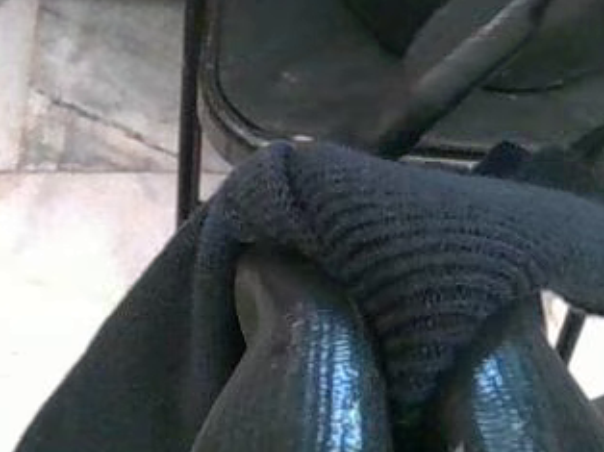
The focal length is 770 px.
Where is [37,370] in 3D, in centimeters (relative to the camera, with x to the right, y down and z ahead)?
(-26.2, 14.4, 76.1)

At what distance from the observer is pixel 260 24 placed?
19.00 inches

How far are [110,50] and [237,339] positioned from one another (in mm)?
869

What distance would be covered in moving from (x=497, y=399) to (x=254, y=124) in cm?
40.0

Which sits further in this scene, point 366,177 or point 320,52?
point 320,52

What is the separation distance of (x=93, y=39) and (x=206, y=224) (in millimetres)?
881

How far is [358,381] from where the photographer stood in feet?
0.208

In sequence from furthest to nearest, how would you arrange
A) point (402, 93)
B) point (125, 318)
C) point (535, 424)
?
point (402, 93)
point (125, 318)
point (535, 424)

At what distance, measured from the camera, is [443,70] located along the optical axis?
0.167m

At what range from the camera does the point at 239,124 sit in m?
0.457

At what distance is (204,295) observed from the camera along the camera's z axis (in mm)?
98

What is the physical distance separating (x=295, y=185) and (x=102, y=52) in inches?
34.82

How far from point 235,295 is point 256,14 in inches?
16.60

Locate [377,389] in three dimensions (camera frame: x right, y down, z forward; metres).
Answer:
(0.006, 0.014, 0.065)

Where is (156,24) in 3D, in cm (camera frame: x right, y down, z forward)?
(-17.7, -24.6, 93.6)

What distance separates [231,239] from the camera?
0.089 meters

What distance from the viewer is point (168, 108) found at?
2.923 feet

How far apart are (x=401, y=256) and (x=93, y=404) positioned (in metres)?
0.082

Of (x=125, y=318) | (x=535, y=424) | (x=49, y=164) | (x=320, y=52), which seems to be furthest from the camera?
(x=49, y=164)

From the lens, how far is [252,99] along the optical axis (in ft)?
1.501

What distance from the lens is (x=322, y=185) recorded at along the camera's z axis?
0.078m

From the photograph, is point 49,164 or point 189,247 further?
point 49,164

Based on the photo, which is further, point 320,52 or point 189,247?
point 320,52
